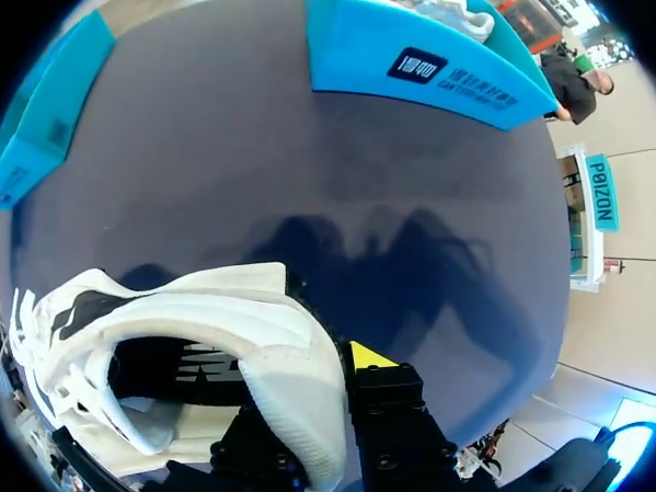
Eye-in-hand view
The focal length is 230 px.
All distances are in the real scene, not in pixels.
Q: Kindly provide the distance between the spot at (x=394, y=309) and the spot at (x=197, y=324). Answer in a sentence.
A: The real-world distance between the spot at (x=394, y=309) and the spot at (x=197, y=324) is approximately 8.7 in.
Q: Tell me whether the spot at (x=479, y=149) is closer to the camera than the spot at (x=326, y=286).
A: No.
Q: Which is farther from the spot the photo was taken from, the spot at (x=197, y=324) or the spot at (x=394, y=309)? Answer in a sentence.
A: Of the pair the spot at (x=197, y=324) and the spot at (x=394, y=309), the one farther out is the spot at (x=394, y=309).
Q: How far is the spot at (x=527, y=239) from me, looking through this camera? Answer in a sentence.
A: The distance between the camera and the spot at (x=527, y=239) comes out to 12.0 in.
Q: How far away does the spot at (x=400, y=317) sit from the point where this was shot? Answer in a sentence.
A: The depth of the spot at (x=400, y=317) is 9.7 in.
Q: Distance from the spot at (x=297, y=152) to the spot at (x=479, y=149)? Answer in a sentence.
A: The segment joining the spot at (x=479, y=149) and the spot at (x=297, y=152) has a length of 10.9 in.
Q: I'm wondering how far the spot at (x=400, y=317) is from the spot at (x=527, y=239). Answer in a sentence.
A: The 3D distance between the spot at (x=527, y=239) and the spot at (x=400, y=317) comes to 11.8 in.
